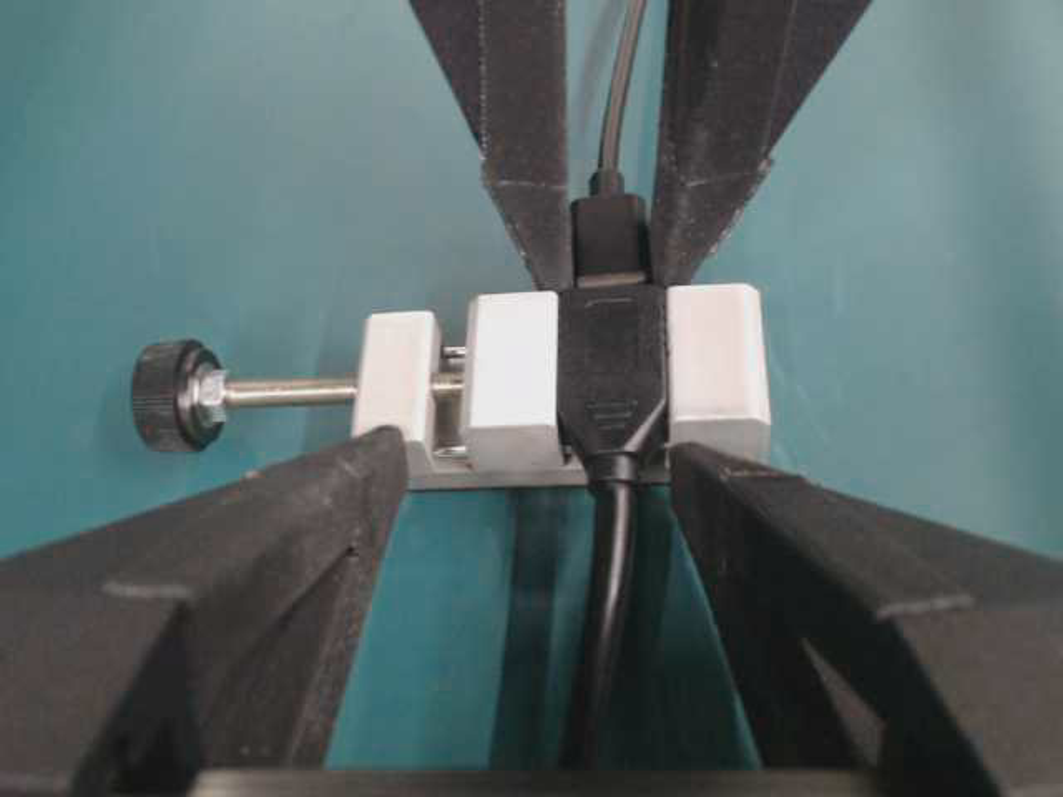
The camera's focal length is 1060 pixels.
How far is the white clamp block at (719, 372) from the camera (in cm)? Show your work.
Actual size ~ 1.5 cm
Edges: (670, 374), (766, 372)
Size in pixels = sqrt((766 - 670)**2 + (374 - 372)**2) = 96 px
Distance = focal length * actual size / size in pixels = 1060 * 1.5 / 96 = 16.6 cm
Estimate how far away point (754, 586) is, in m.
0.131
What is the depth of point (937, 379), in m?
0.181
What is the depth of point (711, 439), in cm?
15.9
